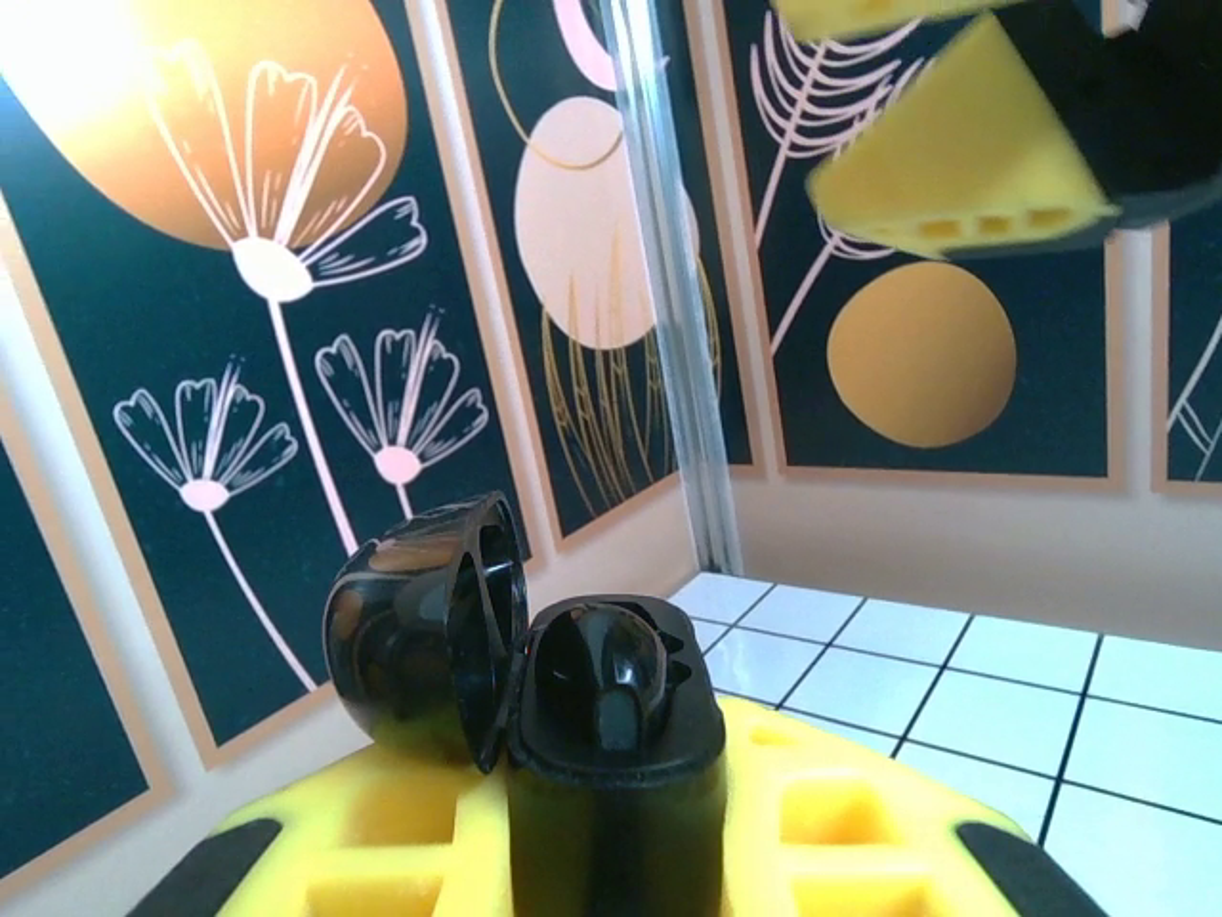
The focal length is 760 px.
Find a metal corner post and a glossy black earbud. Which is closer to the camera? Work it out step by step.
Metal corner post: at (667, 287), depth ~ 84.2 cm
Glossy black earbud: at (621, 686), depth ~ 6.5 cm
Depths: 6.5 < 84.2
Closer to the camera: glossy black earbud
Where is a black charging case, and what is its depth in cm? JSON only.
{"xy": [613, 755], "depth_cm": 6.2}
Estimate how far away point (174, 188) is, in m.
0.470
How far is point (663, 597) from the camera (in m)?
0.883
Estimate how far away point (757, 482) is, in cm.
88.4
